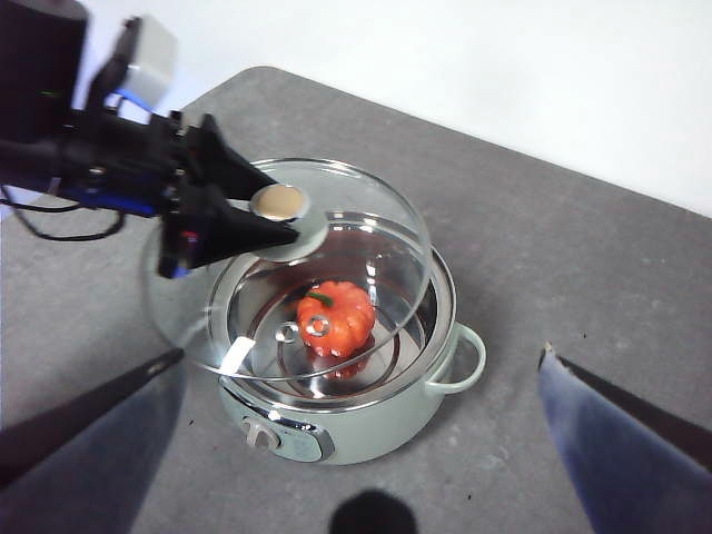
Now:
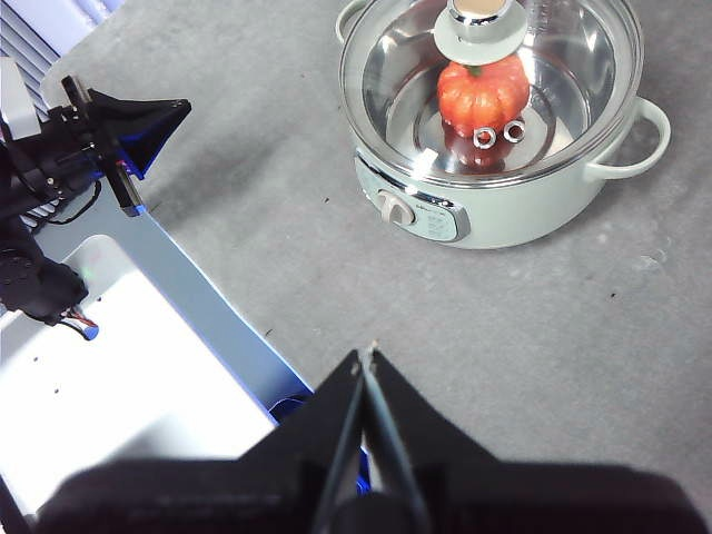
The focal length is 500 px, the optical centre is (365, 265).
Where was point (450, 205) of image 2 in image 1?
[312, 428]
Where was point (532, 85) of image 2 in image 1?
[376, 307]
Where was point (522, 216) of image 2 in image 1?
[379, 431]
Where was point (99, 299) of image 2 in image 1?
out of view
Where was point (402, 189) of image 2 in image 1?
[266, 416]
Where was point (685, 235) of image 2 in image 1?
[519, 432]
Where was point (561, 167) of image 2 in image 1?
[405, 387]
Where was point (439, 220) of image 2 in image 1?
[304, 443]
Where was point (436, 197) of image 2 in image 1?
[299, 422]
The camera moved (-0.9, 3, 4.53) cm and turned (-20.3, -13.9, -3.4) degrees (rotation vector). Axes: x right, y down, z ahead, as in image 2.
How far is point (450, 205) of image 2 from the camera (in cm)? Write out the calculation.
Match in image 1: (312, 428)
Lens distortion: small
With the camera's turn undone = (312, 428) rotated by (20.3, 13.9, 3.4) degrees = (431, 245)
Shift in y = 245 - 205 = 40 px
Pixels from centre = 245 - 265 = -20 px
Depth = (focal length × move down - pixels from centre × move ahead) / shift = (500 × 3 - (-20) × 4.53) / 40 = (1500 - (-90.6)) / 40 = 1590.6 / 40 = 39.8 cm
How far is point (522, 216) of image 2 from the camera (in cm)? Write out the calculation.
Match in image 1: (379, 431)
Lens distortion: small
With the camera's turn undone = (379, 431) rotated by (20.3, 13.9, 3.4) degrees = (496, 254)
Shift in y = 254 - 216 = 38 px
Pixels from centre = 254 - 265 = -11 px
Depth = (focal length × move down - pixels from centre × move ahead) / shift = (500 × 3 - (-11) × 4.53) / 38 = (1500 - (-49.83)) / 38 = 1549.83 / 38 = 40.8 cm
